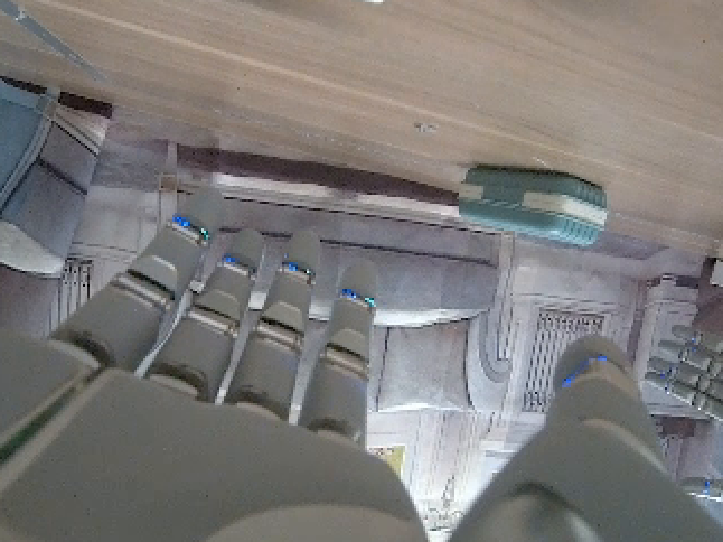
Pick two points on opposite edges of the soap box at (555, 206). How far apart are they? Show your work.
Physical size ≈ 13.0 cm
Edge pixels: (462, 188), (607, 217)
Apparent size = √((607 − 462)² + (217 − 188)²) = 148 px
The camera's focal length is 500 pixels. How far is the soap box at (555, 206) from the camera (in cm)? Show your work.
Distance = focal length × physical size / apparent size = 500 × 13.0 / 148 = 43.9 cm
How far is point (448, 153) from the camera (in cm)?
45.7
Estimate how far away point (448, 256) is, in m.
0.896
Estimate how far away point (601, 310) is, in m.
0.989
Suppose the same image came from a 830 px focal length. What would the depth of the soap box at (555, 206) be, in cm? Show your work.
Distance = focal length × physical size / apparent size = 830 × 13.0 / 148 = 72.9 cm
